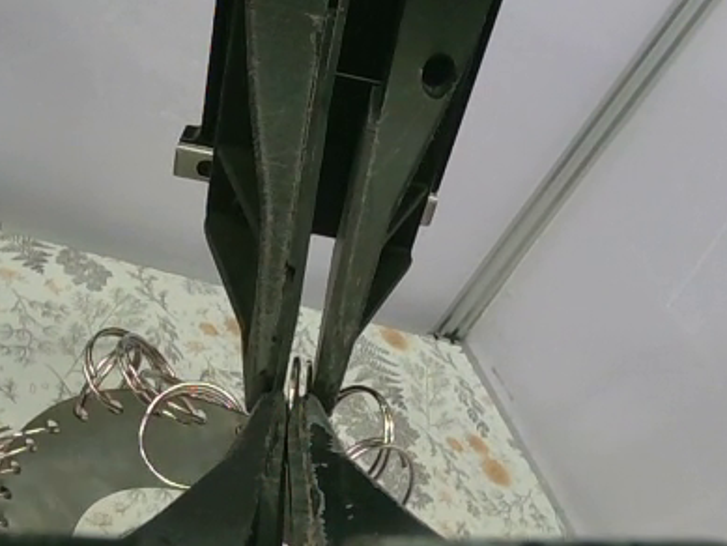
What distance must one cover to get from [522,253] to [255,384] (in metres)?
0.896

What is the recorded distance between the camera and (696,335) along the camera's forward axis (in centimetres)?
78.1

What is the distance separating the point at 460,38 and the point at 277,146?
0.048 metres

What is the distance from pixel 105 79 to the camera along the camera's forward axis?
0.739 m

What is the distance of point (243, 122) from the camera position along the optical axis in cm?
19.7

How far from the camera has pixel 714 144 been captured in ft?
2.690

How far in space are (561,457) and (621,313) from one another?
18.4 cm

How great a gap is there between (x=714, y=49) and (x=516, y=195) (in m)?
0.271

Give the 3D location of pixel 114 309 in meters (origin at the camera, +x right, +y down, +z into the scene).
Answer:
(-0.249, 0.036, 0.712)

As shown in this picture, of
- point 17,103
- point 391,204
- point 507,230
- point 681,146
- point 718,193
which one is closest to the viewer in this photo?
point 391,204

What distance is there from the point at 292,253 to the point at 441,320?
3.080 ft

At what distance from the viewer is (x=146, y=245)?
86.6cm

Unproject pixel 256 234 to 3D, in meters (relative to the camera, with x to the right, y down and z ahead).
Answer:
(-0.028, -0.010, 0.193)

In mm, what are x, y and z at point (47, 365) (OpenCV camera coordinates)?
(-272, 79, 605)

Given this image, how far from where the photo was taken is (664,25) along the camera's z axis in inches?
35.01

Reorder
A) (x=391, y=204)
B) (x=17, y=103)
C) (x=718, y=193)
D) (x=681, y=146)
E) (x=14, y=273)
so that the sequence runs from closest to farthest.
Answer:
(x=391, y=204) < (x=14, y=273) < (x=17, y=103) < (x=718, y=193) < (x=681, y=146)

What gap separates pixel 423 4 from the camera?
0.168m

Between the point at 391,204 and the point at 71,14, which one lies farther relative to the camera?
the point at 71,14

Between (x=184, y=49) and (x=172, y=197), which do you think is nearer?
(x=184, y=49)

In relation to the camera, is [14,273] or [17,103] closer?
[14,273]

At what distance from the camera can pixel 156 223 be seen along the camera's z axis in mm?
852

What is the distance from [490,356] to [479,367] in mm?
28

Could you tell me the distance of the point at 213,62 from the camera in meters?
0.203
